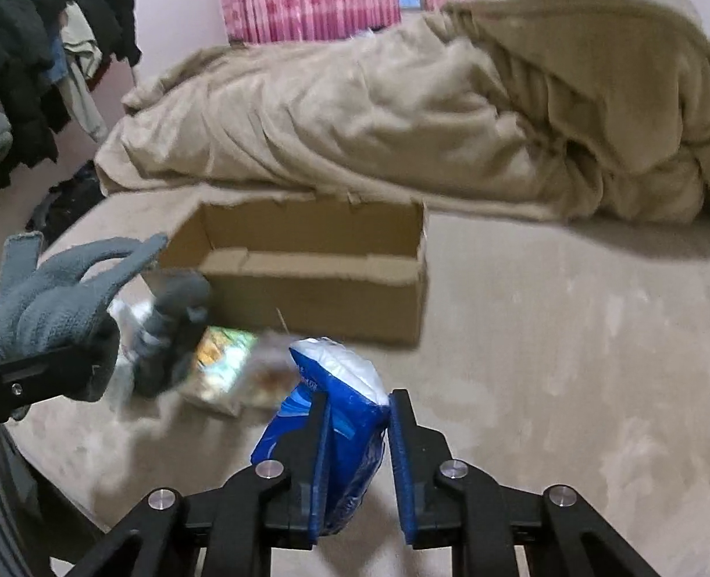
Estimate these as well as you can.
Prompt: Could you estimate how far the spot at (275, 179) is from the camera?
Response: Approximately 52.2 centimetres

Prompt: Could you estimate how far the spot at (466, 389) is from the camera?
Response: Approximately 25.1 centimetres

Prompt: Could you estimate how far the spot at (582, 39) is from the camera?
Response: Approximately 25.7 centimetres

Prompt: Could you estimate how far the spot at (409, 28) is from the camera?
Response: Approximately 53.8 centimetres

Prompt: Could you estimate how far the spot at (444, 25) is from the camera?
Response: Approximately 47.9 centimetres

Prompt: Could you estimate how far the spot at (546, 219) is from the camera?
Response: Approximately 42.6 centimetres

